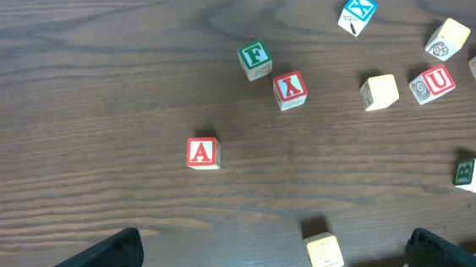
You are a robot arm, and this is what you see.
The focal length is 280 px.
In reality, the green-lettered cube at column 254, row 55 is 3.5 cm wide.
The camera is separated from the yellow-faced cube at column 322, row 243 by 27.2 cm.
